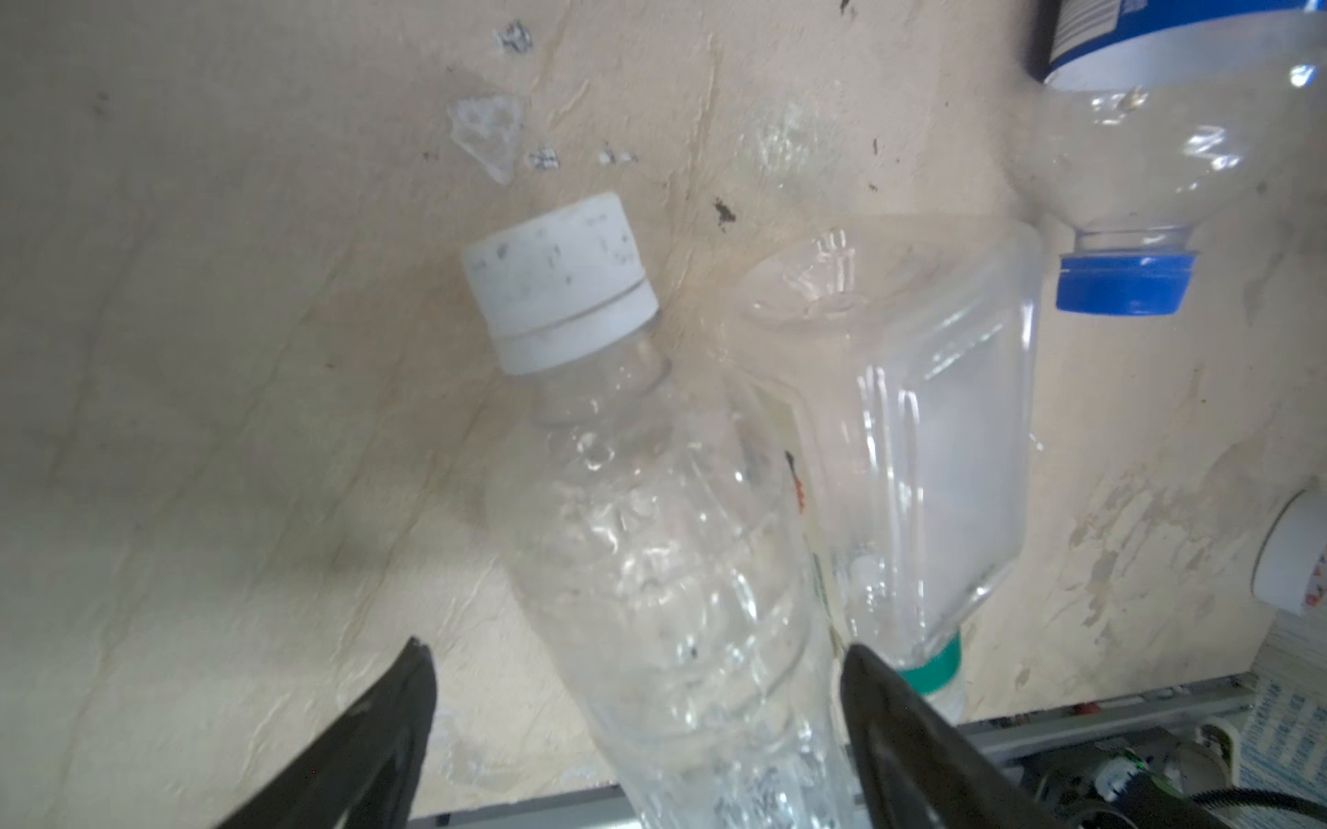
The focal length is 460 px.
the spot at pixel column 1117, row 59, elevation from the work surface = 3.0cm.
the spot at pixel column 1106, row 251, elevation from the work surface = 3.2cm.
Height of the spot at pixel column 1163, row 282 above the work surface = 4.5cm.
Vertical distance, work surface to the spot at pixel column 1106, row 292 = 3.5cm.
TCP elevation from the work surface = 4.6cm.
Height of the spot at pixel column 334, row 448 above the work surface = 0.0cm.
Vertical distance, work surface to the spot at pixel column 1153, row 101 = 3.9cm.
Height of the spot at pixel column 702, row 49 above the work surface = 0.0cm.
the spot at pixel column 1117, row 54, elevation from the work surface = 3.0cm.
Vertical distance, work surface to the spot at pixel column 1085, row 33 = 2.2cm.
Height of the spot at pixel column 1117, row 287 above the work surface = 3.7cm.
